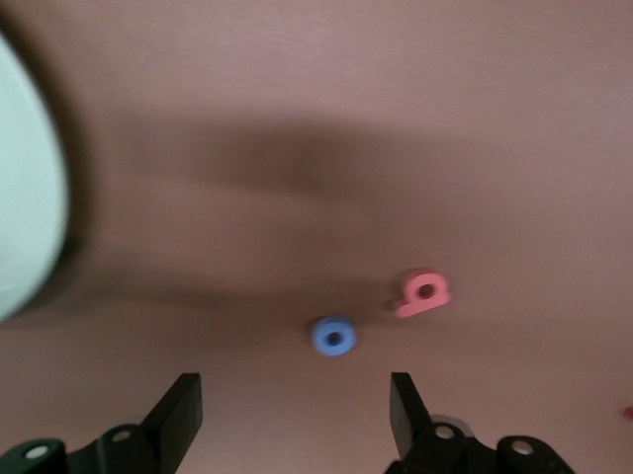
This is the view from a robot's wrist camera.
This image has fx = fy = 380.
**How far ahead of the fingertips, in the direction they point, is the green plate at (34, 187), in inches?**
1.1 inches.

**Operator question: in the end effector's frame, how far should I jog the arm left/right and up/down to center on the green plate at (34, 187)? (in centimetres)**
It's 12.9 centimetres to the left and 8.7 centimetres up in the gripper's frame.

